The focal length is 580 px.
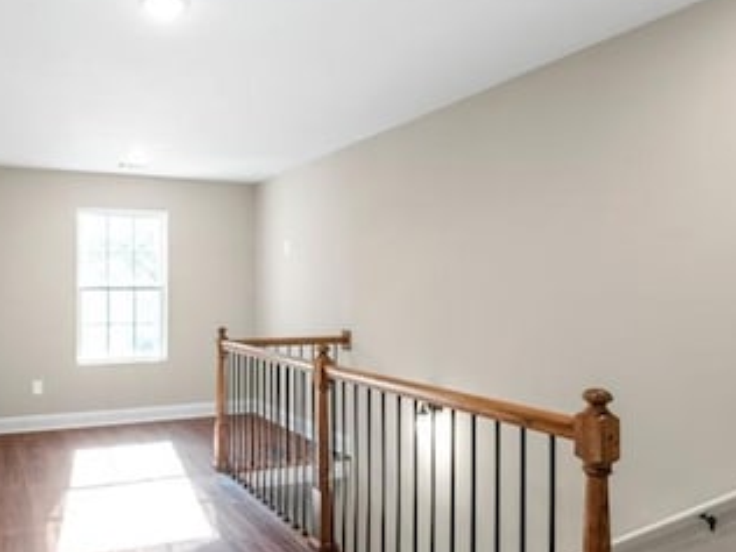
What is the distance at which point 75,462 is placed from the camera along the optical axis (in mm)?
3941

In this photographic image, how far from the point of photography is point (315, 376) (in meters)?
3.02

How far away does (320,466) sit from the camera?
3019mm

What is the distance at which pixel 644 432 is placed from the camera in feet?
9.50

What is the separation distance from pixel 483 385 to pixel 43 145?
3.63m

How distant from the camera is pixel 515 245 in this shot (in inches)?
138

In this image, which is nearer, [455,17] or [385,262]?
[455,17]

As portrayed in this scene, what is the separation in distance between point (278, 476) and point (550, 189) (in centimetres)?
242

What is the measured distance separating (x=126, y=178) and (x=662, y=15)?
4351 millimetres

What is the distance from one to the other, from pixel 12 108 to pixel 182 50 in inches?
56.8

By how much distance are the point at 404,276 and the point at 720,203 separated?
195cm

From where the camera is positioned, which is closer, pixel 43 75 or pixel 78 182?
pixel 43 75

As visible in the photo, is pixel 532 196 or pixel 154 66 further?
pixel 532 196

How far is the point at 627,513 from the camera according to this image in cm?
293

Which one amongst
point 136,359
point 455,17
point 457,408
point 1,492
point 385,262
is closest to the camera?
point 457,408

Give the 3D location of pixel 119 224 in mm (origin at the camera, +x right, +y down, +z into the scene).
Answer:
(-2502, -520, 5450)

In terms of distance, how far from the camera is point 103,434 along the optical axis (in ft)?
15.7

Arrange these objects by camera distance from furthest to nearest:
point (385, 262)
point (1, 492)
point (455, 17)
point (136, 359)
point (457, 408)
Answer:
1. point (136, 359)
2. point (385, 262)
3. point (1, 492)
4. point (455, 17)
5. point (457, 408)

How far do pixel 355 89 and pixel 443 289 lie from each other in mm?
1364

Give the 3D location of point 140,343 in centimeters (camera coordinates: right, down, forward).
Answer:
(-232, 69, 551)

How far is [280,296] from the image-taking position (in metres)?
5.75

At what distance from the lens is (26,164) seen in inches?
186

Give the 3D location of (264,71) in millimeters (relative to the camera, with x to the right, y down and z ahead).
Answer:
(-578, -1075, 3088)
